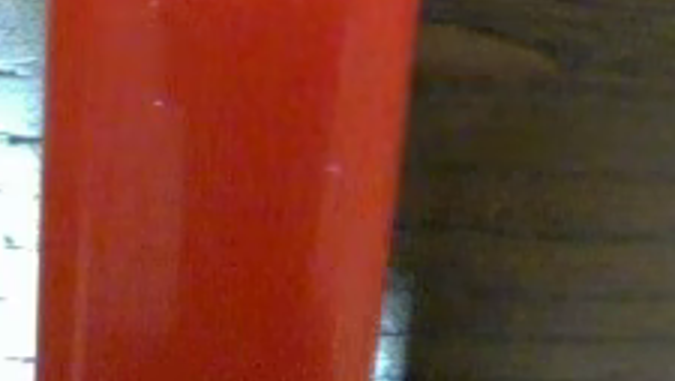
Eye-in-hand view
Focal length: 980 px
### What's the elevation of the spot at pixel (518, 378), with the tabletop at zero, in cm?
It's 0.0 cm up.

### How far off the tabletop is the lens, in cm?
It's 8.1 cm up.

